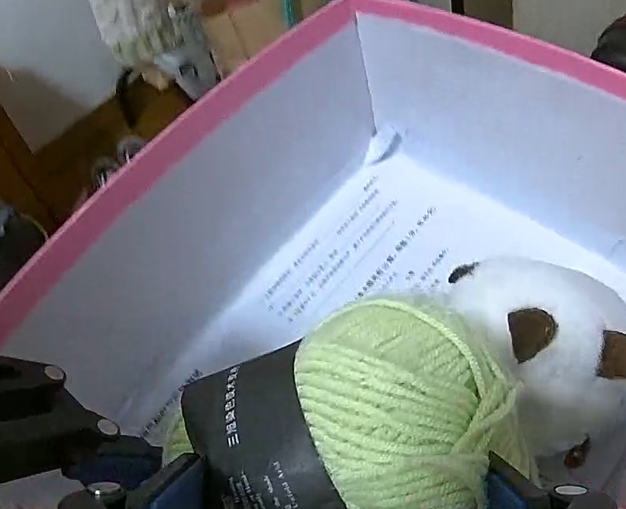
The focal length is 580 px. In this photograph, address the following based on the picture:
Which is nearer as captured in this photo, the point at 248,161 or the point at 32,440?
the point at 32,440

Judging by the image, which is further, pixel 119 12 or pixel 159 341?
pixel 119 12

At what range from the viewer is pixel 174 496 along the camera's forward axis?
11.1 cm

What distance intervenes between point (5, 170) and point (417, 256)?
102.5 cm

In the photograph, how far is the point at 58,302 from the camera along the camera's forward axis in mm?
216

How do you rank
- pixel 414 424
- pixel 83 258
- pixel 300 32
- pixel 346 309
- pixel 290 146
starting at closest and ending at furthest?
pixel 414 424, pixel 346 309, pixel 83 258, pixel 300 32, pixel 290 146

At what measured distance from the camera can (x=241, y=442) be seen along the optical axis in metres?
0.132

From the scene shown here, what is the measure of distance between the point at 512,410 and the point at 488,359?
0.014 meters

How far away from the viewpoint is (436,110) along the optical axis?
0.940 feet

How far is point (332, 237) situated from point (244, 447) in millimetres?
192

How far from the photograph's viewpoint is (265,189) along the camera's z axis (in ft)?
0.937

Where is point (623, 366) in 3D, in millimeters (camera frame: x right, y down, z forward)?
(106, 36, 177)

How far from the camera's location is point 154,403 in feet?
0.899

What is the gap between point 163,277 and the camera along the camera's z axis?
0.257m

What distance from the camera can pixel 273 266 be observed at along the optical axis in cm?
31.0

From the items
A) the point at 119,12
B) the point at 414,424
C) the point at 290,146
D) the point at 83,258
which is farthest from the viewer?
the point at 119,12

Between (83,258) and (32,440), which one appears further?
(83,258)

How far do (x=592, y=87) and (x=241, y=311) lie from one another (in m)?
0.197

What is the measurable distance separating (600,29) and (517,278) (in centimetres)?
80.8

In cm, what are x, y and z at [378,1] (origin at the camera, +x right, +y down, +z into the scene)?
(3.0, -11.9, 25.7)

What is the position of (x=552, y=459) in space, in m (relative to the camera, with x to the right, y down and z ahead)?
(0.092, 0.077, 0.202)

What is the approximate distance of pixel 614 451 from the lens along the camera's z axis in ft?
0.668

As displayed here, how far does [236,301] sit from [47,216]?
99.4cm
